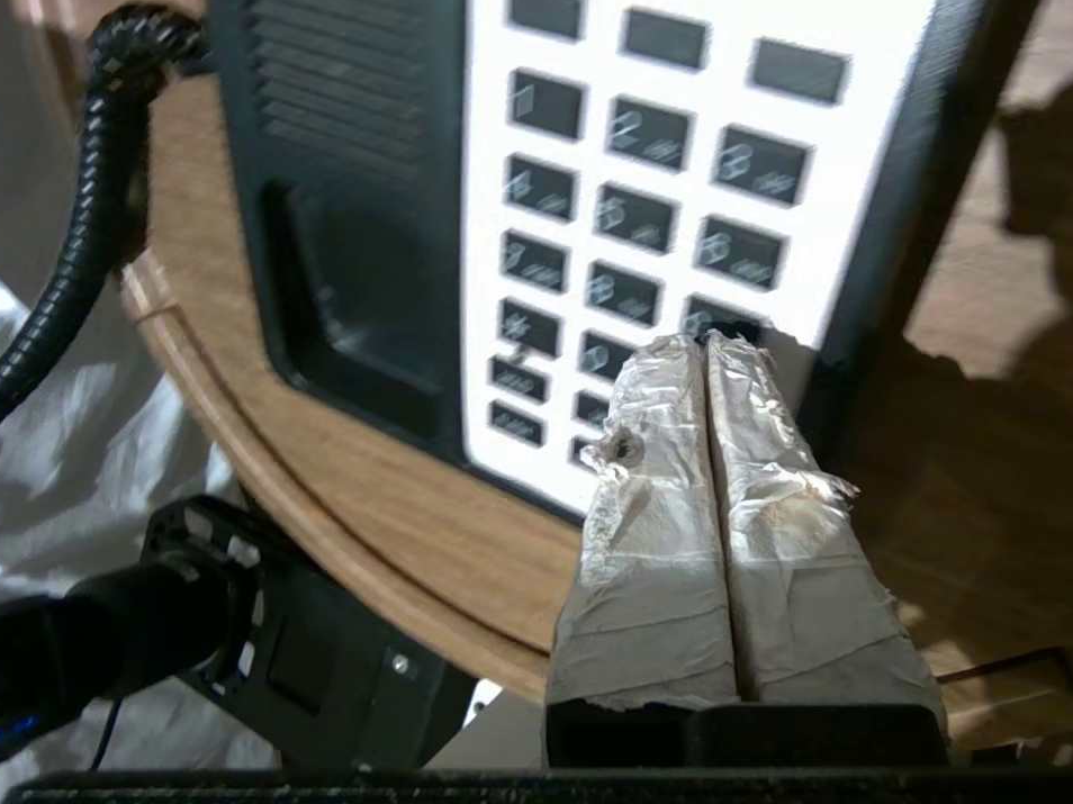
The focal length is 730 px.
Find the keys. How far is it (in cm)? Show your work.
Position in the image: (634, 207)
Edge pixels: (596, 206), (669, 230)
Size in the image = √((669 - 596)² + (230 - 206)²) = 77 px
Real size ≈ 1.5 cm
Depth = focal length × real size / size in the image = 730 × 1.5 / 77 = 14.2 cm
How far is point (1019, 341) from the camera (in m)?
0.145
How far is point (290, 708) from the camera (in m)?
0.520
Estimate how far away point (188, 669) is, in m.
0.516
